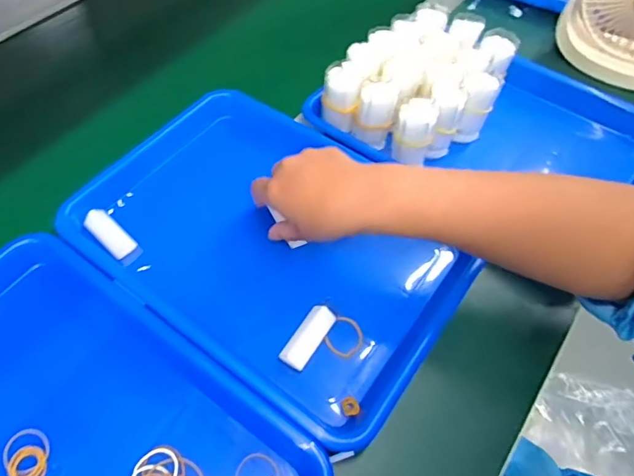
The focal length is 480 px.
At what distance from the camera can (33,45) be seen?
1.23 meters

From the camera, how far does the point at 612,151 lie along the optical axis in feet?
1.93

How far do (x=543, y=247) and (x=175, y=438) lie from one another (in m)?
0.29

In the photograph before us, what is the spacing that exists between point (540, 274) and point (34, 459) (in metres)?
0.38

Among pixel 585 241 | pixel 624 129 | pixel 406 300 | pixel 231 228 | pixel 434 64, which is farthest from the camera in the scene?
pixel 624 129

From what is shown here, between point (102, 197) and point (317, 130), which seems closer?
point (102, 197)

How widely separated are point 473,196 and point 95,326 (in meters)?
0.30

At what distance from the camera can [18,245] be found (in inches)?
14.70

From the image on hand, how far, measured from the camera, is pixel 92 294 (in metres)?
0.38

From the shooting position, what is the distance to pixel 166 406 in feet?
1.14

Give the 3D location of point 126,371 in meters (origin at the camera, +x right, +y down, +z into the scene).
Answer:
(-0.150, 0.104, 0.354)

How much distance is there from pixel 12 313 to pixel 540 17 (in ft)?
2.36

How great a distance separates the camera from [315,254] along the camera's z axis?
454 millimetres

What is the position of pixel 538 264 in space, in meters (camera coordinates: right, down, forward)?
(0.146, 0.019, 0.346)

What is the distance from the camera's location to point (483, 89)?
499 millimetres

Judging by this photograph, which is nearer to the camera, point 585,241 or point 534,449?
point 585,241

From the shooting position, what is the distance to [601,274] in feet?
1.08

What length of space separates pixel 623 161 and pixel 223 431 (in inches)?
20.60

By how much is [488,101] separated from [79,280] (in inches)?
16.69

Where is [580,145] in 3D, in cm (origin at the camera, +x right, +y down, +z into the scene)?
(29.7, -10.6, 60.0)

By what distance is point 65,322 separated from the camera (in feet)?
1.19

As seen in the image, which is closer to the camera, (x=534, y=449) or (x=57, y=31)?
(x=534, y=449)

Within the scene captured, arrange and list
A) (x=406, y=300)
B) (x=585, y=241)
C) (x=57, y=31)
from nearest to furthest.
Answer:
(x=585, y=241) < (x=406, y=300) < (x=57, y=31)
